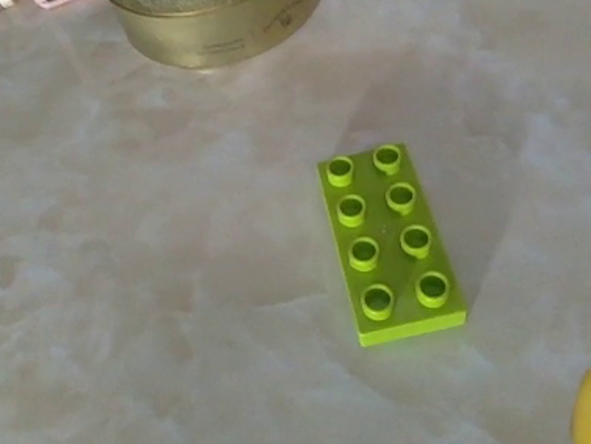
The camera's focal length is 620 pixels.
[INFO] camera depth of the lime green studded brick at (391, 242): 19.2 centimetres
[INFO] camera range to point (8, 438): 18.9 centimetres
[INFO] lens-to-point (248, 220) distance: 21.7 centimetres
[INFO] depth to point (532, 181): 20.8 centimetres
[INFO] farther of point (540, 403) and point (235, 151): Point (235, 151)
